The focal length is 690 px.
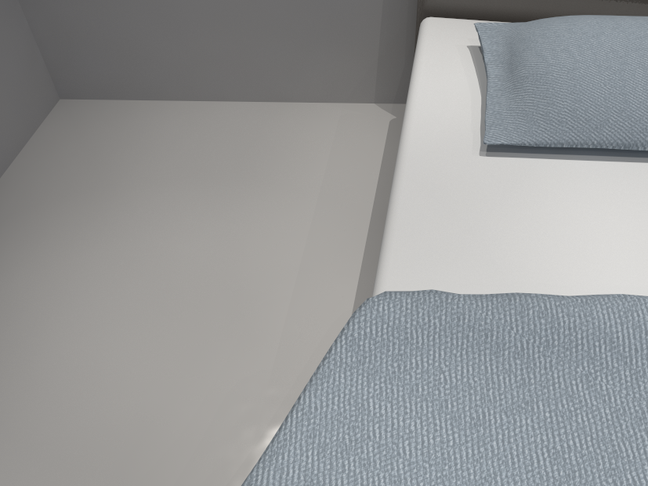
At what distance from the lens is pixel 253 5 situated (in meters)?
2.10

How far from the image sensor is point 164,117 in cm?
236

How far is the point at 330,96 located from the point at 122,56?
69 cm

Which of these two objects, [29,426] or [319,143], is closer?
[29,426]

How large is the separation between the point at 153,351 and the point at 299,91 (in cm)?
103

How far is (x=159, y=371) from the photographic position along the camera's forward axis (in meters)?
1.74

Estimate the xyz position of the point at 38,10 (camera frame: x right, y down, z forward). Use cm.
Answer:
(-89, -72, 217)

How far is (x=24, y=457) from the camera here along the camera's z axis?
1608mm

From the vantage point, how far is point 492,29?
1744mm

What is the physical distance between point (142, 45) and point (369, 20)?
2.42ft

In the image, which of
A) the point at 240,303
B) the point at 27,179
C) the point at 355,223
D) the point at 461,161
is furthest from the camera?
the point at 27,179

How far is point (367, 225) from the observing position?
2.01 metres

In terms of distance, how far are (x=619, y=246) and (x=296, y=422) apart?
0.74 metres

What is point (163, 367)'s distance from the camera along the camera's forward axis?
1741 millimetres

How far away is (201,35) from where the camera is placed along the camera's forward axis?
2.20 meters

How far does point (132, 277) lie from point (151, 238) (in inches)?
5.5

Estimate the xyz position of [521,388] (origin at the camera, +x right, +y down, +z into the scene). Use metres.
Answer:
(0.33, 0.24, 1.15)

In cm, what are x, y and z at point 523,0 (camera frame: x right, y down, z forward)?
(54, -66, 188)

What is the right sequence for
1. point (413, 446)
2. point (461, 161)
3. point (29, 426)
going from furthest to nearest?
point (29, 426) > point (461, 161) > point (413, 446)

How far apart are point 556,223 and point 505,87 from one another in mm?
377

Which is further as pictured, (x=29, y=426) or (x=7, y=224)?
(x=7, y=224)

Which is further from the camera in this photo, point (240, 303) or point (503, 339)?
point (240, 303)

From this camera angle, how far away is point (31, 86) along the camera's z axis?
7.49ft
